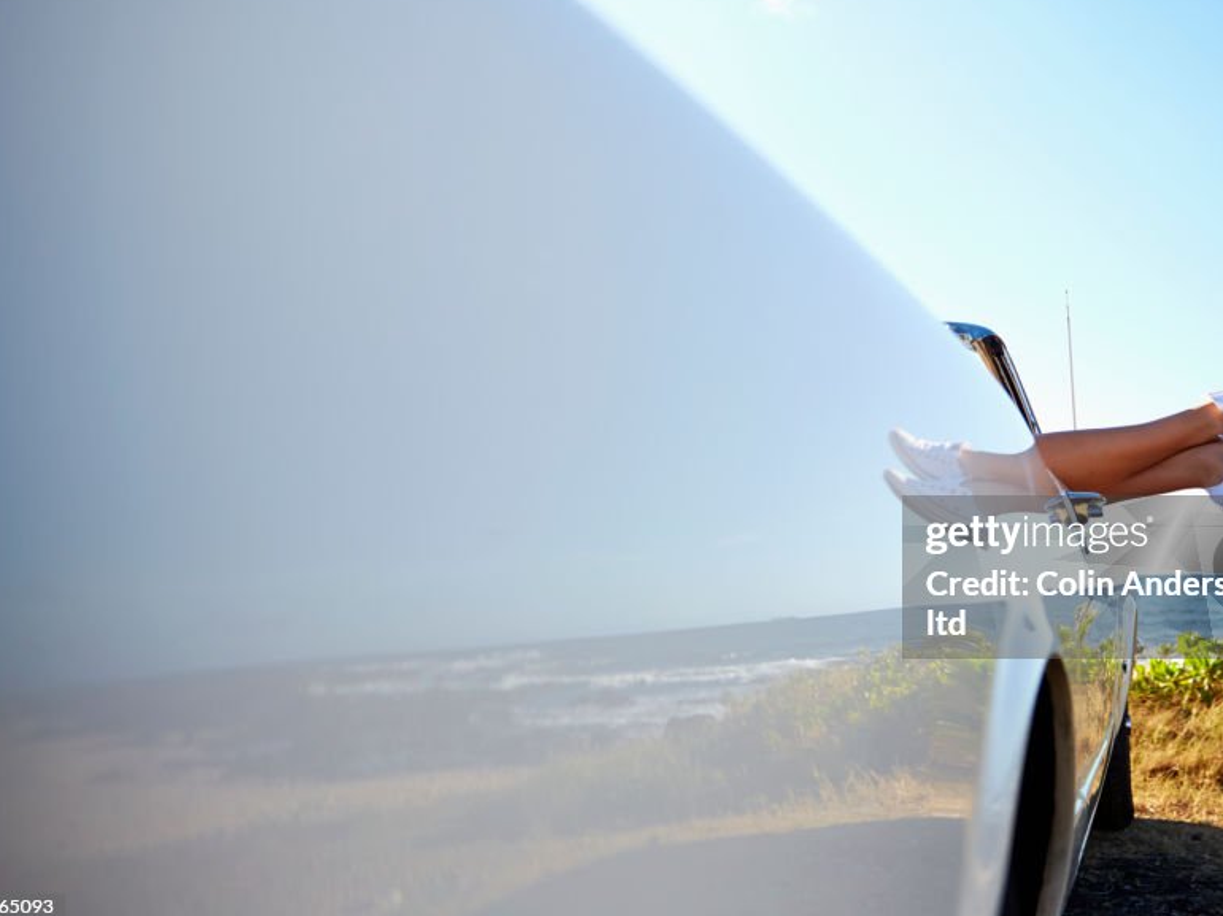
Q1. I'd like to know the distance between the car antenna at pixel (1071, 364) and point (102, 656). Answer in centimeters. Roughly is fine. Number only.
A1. 204

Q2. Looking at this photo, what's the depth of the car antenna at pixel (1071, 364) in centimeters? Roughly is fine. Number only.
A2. 270

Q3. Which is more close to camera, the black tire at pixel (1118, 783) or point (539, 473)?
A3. point (539, 473)

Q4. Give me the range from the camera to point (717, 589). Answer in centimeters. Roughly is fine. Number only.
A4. 114

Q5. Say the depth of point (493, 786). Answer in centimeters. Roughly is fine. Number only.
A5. 100

